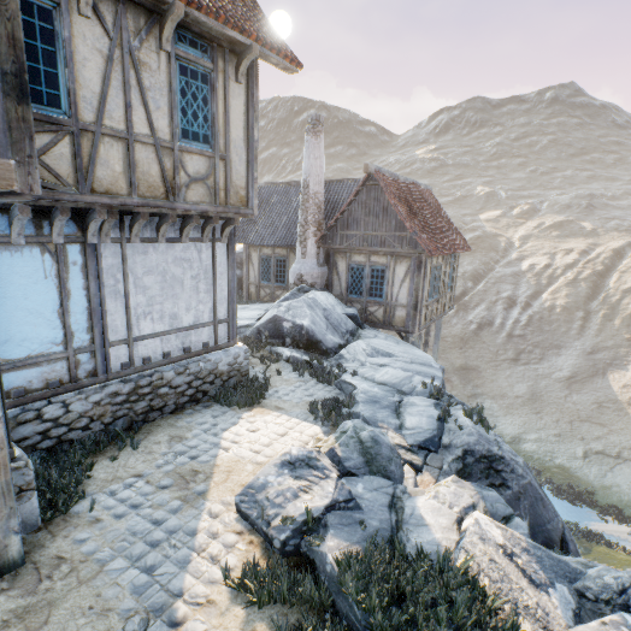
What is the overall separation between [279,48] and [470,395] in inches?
1130

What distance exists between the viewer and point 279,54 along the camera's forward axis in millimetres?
7580

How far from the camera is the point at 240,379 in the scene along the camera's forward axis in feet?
30.1

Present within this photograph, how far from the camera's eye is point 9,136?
3763 mm

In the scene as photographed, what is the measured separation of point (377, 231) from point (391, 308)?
9.85 ft

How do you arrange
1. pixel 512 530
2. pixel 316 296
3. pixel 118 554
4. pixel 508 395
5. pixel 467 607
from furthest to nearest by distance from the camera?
pixel 508 395 > pixel 316 296 > pixel 512 530 > pixel 118 554 > pixel 467 607

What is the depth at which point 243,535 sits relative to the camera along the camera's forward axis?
4.74 metres

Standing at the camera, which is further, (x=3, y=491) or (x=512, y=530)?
(x=512, y=530)

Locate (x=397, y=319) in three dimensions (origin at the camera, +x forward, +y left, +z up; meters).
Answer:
(15.04, -3.17, -0.17)

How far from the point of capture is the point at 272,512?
15.8 feet

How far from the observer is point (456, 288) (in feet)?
142

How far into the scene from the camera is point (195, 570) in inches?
166

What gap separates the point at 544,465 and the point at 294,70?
25.0 metres

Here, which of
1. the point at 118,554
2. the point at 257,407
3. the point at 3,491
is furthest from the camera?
the point at 257,407

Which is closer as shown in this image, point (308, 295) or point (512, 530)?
point (512, 530)

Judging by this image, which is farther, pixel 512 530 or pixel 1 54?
pixel 512 530

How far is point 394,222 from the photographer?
47.0 ft

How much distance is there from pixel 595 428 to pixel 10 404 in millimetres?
31373

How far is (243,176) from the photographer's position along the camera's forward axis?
25.6 feet

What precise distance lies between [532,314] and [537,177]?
169 ft

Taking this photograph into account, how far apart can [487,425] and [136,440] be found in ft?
21.1

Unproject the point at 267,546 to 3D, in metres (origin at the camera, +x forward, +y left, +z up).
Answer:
(4.60, 0.58, -2.78)

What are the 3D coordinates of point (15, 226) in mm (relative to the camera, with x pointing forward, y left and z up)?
(5199, 4151, 1219)
